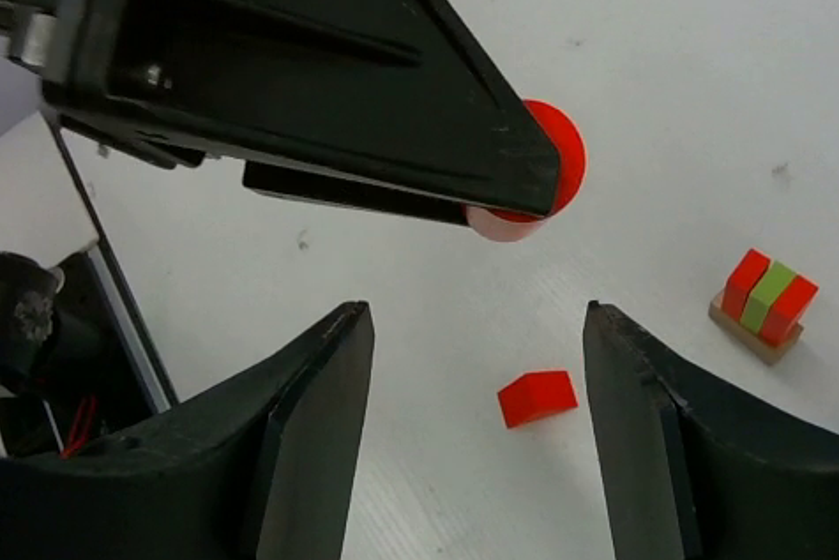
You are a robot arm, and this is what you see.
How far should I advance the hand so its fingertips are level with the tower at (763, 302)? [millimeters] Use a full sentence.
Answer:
The fingertips would draw level with the tower at (763, 302) after a forward move of 128 mm.
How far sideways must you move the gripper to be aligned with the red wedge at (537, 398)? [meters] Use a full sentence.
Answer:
The side offset from the fingertips to the red wedge at (537, 398) works out to 0.038 m right.
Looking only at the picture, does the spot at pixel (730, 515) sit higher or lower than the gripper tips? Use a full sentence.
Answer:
The spot at pixel (730, 515) is lower in the picture.
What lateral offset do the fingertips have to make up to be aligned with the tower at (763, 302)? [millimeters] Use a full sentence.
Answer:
Taken left-right from the claw, the tower at (763, 302) is located 154 mm right.
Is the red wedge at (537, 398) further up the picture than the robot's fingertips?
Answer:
No.
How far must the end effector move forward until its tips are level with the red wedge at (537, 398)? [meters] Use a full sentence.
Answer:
The axial distance from the jaws to the red wedge at (537, 398) is 0.116 m.
